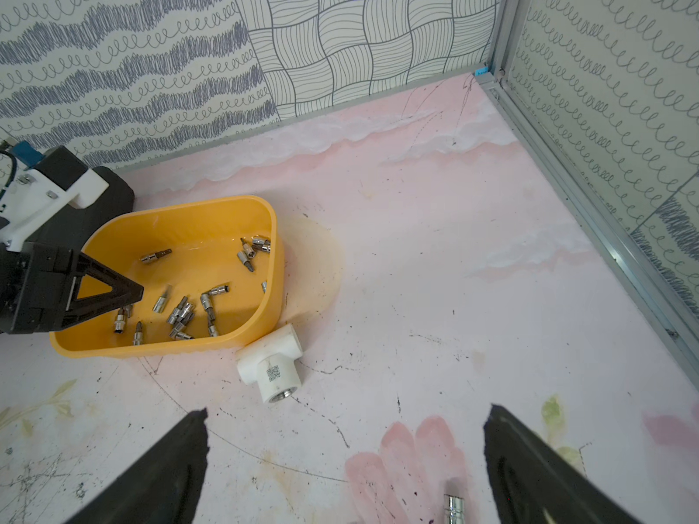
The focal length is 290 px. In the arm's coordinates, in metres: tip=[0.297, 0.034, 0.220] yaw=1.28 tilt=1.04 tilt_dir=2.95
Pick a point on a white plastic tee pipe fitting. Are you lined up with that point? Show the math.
White plastic tee pipe fitting: at (270, 363)
Spot straight below the gripper: (380, 446)
Gap right in the image ≈ -0.098 m
Gap up in the image ≈ 0.062 m
Image right, in the arm's axes = (cos(yaw), sin(yaw)) = (cos(1.28), sin(1.28)) = (0.287, 0.958)
Image up, in the arm's axes = (-sin(yaw), cos(yaw)) = (-0.958, 0.287)
Move = gap right * image right + gap up * image up = -0.098 * (0.287, 0.958) + 0.062 * (-0.958, 0.287) = (-0.088, -0.076) m
New position = tip + move = (0.297, 0.034) + (-0.088, -0.076) = (0.209, -0.042) m
Length of the move = sqrt((-0.088)^2 + (-0.076)^2) = 0.116 m
Lined up (within 0.02 m)? 0.116 >= 0.02, so no
